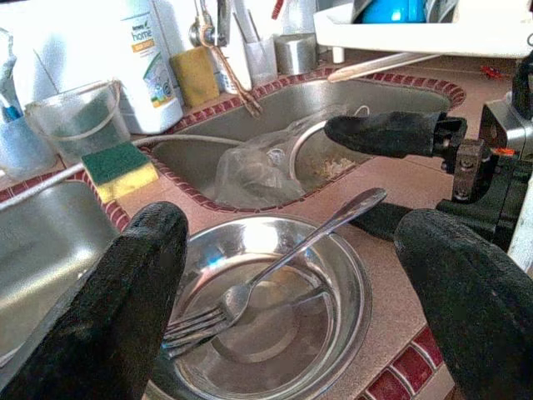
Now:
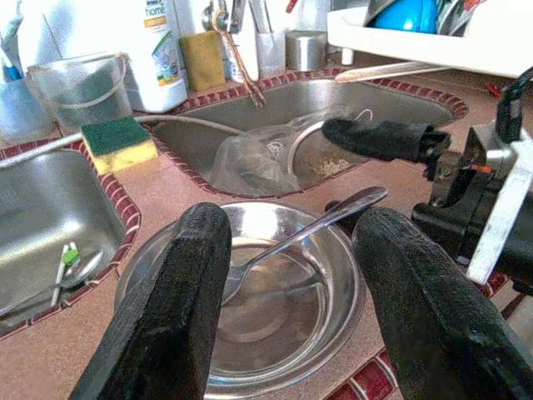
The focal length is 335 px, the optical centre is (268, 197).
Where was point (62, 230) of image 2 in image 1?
[75, 258]
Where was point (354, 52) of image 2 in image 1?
[344, 49]
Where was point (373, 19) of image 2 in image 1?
[360, 15]
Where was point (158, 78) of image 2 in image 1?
[152, 100]
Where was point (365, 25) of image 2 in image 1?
[352, 21]
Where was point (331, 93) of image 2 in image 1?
[326, 93]
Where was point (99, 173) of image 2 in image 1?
[103, 202]
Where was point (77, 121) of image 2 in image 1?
[77, 151]
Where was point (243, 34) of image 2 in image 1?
[231, 46]
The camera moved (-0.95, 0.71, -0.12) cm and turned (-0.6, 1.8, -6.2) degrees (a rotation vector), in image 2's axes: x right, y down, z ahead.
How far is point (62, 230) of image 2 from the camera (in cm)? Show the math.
Match in image 1: (75, 258)
Lens distortion: small
Without the rotation = (75, 258) rotated by (0.6, -1.8, 6.2) degrees = (56, 233)
Parallax in x = 56 − 62 = -6 px, too small to triangulate
Estimated depth ≈ 49.6 cm
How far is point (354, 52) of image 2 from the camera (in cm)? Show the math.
Match in image 1: (344, 49)
Lens distortion: small
Without the rotation = (344, 49) rotated by (0.6, -1.8, 6.2) degrees = (349, 54)
Parallax in x = 349 − 354 = -5 px, too small to triangulate
Estimated depth ≈ 68.1 cm
